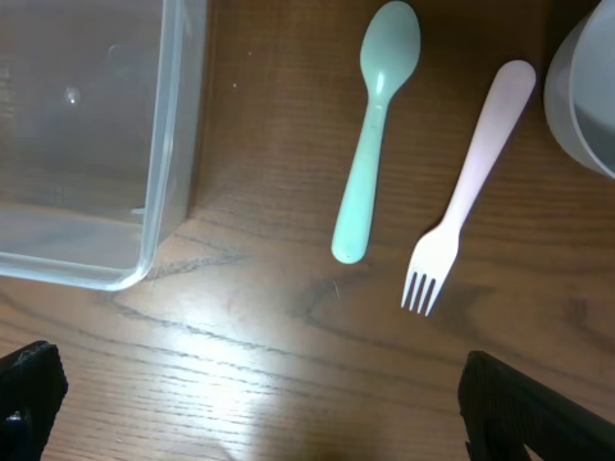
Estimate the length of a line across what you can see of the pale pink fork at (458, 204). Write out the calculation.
Real span ≈ 16.0 cm
Opposite edges: (410, 307), (525, 62)
Span in the image = √((525 − 410)² + (307 − 62)²) = 271 px
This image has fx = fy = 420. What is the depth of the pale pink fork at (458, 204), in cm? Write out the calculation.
Depth = focal length × real span ÷ span in the image = 420 × 16.0 ÷ 271 = 24.8 cm
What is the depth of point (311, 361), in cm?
28.6
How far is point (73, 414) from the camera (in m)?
0.314
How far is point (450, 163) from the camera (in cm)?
25.5
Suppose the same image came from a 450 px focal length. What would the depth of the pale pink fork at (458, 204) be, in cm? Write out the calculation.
Depth = focal length × real span ÷ span in the image = 450 × 16.0 ÷ 271 = 26.6 cm
